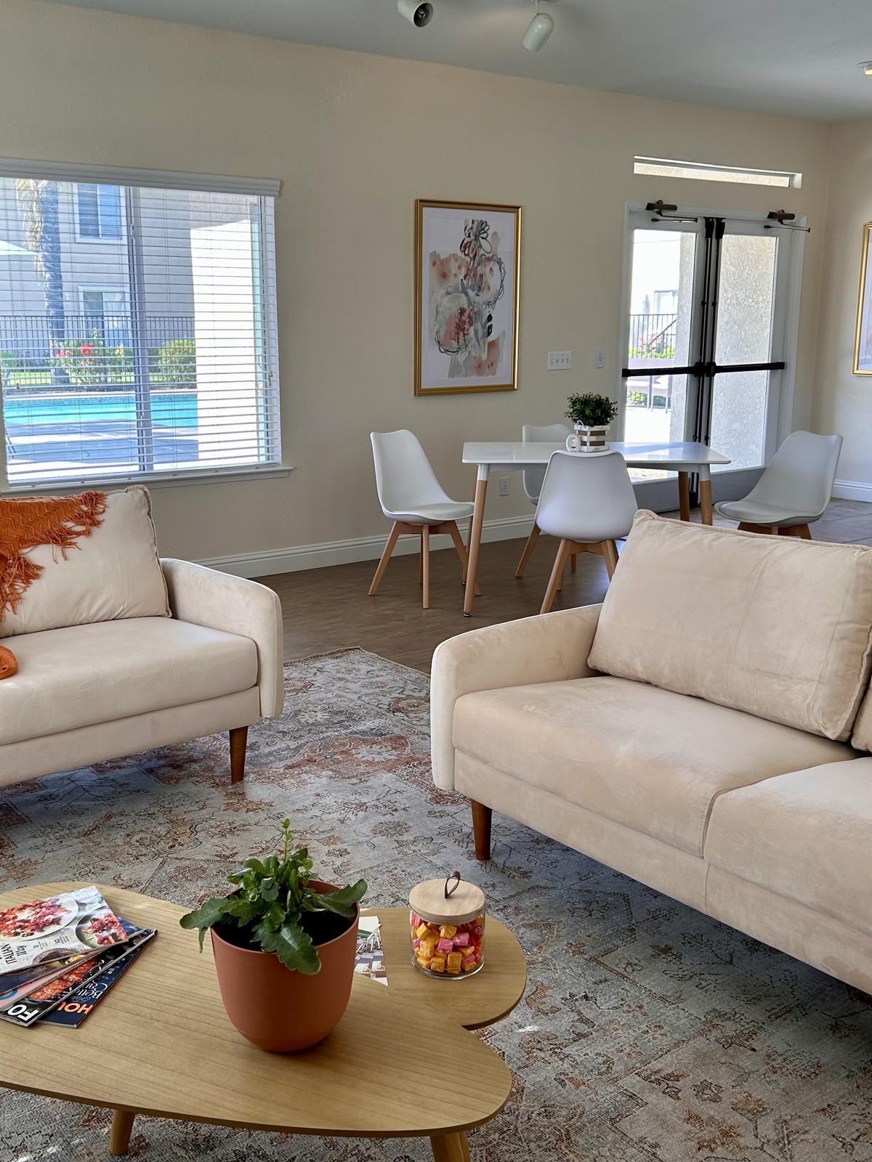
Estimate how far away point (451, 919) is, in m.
1.633
